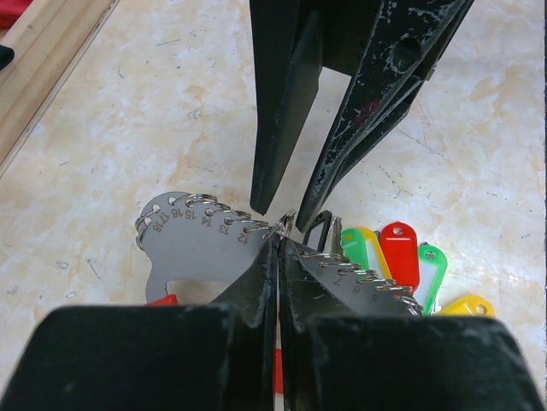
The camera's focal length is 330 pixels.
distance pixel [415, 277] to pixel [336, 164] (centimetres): 11.5
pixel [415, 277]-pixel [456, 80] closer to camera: pixel [415, 277]
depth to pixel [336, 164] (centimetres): 12.4
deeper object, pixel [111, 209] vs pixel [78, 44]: pixel [78, 44]
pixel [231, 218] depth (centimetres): 15.9
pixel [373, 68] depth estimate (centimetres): 10.0
